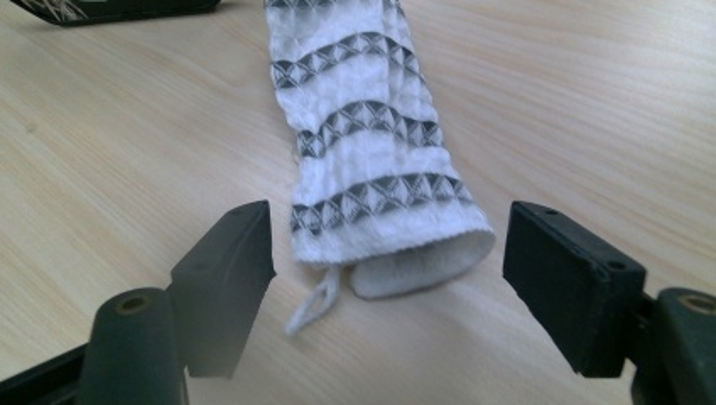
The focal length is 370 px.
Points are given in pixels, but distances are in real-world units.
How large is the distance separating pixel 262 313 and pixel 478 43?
0.174 m

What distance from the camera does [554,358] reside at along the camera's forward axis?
0.440 ft

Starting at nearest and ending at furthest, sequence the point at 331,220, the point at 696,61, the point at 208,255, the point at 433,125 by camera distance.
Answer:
the point at 208,255 < the point at 331,220 < the point at 433,125 < the point at 696,61

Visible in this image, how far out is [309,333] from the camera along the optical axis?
0.143 meters

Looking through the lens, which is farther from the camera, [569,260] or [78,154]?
[78,154]

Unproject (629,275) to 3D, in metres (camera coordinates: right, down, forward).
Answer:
(0.049, 0.013, 0.066)

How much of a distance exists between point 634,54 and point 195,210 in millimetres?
231

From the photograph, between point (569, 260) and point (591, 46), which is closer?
point (569, 260)

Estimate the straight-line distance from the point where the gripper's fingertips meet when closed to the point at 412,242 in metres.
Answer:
0.016

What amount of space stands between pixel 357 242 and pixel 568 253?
69mm

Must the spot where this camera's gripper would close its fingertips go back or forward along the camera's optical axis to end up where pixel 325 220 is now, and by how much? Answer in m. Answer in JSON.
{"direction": "forward", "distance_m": 0.026}

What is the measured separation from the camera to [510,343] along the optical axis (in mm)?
137

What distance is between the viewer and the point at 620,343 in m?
0.070

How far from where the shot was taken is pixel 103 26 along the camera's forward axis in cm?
22.0

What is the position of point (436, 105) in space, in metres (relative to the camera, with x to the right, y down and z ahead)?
(0.039, -0.048, 0.182)

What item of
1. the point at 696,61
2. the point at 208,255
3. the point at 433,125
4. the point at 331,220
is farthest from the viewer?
the point at 696,61

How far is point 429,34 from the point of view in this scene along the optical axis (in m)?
0.201

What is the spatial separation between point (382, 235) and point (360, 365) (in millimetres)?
52

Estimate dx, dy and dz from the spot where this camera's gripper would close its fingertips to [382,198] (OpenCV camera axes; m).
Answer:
(0.000, -0.008, 0.016)

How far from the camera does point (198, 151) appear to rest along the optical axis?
18.0 centimetres

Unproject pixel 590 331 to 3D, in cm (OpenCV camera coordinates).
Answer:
(4.5, 2.5, 7.0)

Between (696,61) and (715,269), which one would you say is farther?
(696,61)

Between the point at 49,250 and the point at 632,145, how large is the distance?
10.55 inches

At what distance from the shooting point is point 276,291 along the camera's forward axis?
150 millimetres

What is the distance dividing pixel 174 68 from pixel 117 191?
7.6cm

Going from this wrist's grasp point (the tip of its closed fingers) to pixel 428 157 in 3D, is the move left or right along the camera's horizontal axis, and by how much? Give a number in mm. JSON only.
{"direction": "right", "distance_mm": 19}

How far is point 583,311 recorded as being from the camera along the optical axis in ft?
0.235
